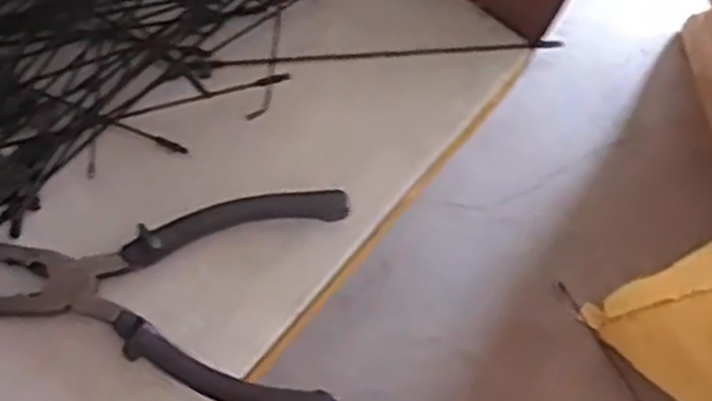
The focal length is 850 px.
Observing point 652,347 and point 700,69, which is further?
point 700,69

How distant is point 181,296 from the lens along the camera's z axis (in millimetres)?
388

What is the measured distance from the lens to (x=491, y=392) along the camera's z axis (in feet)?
3.810

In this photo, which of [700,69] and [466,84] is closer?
[466,84]

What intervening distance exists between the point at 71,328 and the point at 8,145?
0.096m

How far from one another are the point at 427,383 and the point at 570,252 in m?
0.282

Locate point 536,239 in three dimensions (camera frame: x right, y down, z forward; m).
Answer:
(0.255, 0.053, 1.237)

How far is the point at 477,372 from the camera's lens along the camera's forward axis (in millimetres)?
1166

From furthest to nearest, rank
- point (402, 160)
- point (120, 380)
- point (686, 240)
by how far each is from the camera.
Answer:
point (686, 240), point (402, 160), point (120, 380)

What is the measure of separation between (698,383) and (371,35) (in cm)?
73.6

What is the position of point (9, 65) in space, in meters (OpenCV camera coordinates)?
(-0.170, -0.066, 0.405)

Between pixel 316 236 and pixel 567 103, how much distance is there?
954mm

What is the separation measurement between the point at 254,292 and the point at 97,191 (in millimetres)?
88

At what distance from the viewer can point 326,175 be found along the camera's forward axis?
1.376 ft

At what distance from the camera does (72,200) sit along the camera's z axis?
395 millimetres

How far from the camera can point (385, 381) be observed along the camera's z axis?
112.8cm

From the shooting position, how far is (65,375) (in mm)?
369

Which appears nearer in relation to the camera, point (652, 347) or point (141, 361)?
point (141, 361)

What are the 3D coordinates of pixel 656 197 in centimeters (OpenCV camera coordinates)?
(43.5, -0.5, 127.3)

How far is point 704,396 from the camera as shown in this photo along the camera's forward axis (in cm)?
99.8

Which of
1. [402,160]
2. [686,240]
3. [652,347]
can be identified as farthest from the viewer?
[686,240]

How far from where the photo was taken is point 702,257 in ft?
3.777

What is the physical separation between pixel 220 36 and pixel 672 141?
1019 mm
